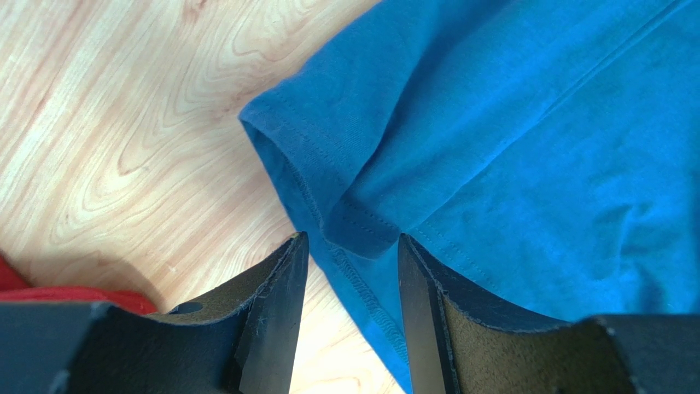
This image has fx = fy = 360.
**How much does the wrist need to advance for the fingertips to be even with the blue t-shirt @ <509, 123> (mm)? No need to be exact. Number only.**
47

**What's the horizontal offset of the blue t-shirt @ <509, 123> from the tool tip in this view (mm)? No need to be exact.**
right 69

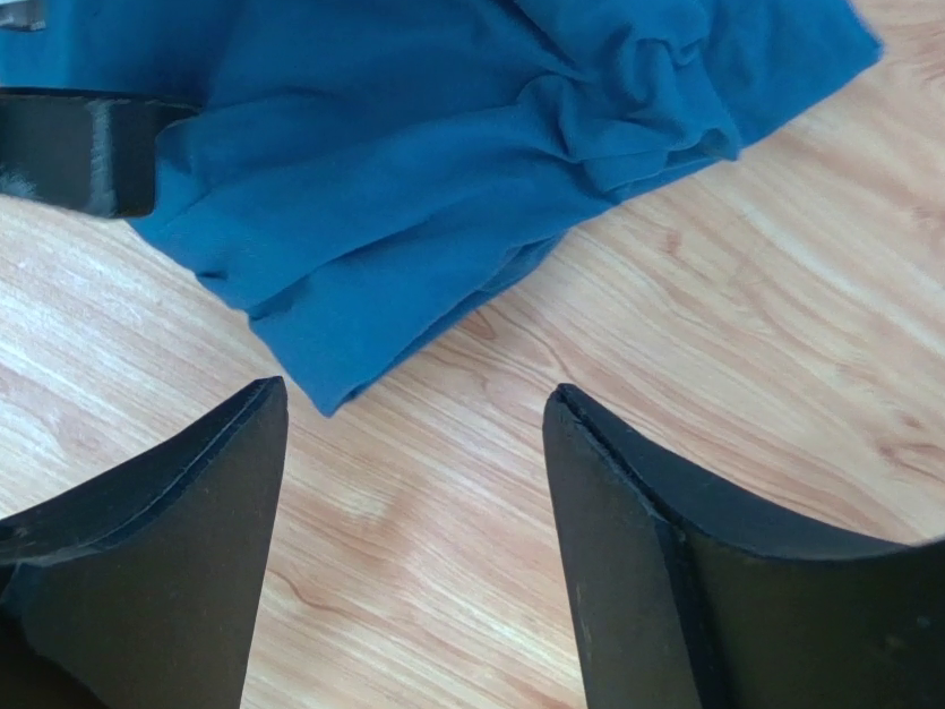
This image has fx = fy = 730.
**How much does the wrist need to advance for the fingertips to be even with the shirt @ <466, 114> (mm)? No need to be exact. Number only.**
119

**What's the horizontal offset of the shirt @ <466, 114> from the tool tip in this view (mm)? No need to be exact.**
right 17

